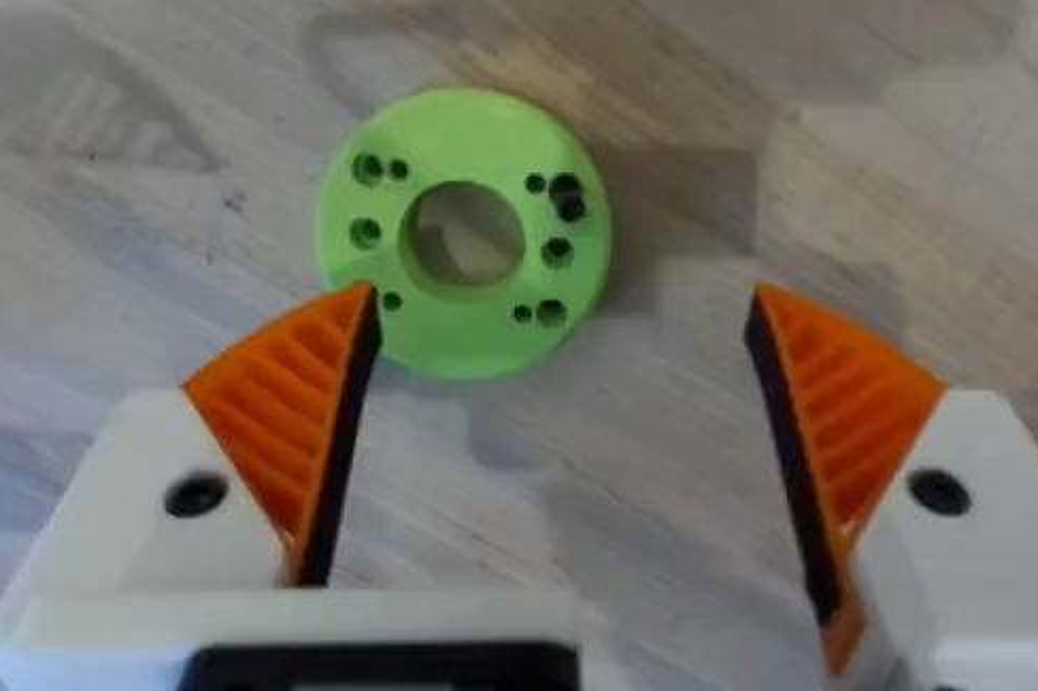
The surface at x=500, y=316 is 2.0 cm above the tabletop.
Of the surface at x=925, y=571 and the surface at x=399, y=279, the surface at x=399, y=279 is lower.
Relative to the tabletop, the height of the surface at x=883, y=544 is 14.5 cm.
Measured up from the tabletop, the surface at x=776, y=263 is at 0.0 cm.
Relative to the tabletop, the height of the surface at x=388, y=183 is 2.0 cm.
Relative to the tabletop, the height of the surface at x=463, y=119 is 1.9 cm.
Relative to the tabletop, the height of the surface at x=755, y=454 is 0.0 cm.
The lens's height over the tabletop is 24.3 cm.
